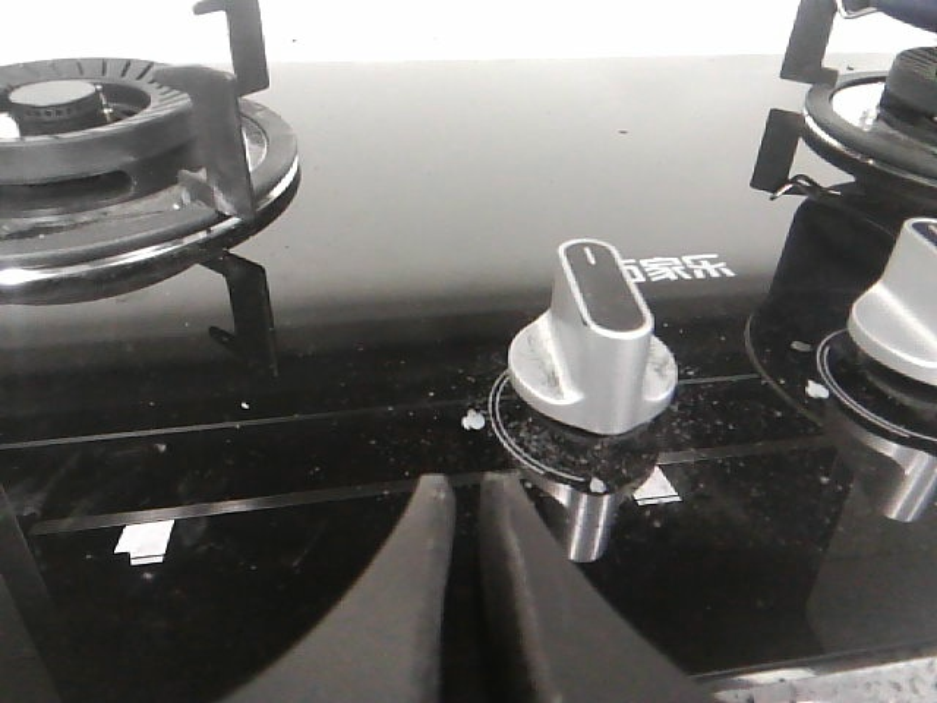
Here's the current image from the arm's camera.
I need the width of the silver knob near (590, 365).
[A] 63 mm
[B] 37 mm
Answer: [B] 37 mm
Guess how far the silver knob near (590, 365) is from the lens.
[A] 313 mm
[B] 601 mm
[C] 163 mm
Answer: [C] 163 mm
